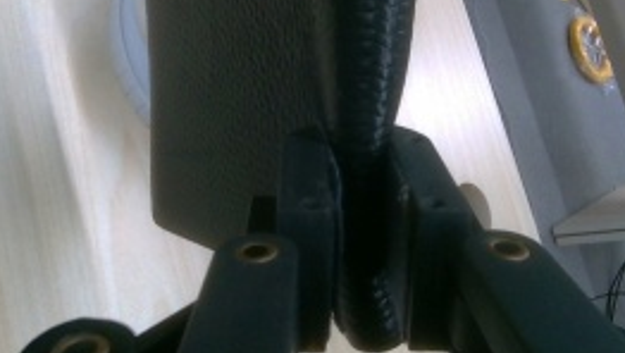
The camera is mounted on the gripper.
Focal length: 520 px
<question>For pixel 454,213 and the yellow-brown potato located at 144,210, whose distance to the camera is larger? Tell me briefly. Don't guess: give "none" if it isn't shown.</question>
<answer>none</answer>
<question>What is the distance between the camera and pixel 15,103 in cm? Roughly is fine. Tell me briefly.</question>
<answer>From the lens, pixel 15,103 is about 23 cm away.</answer>
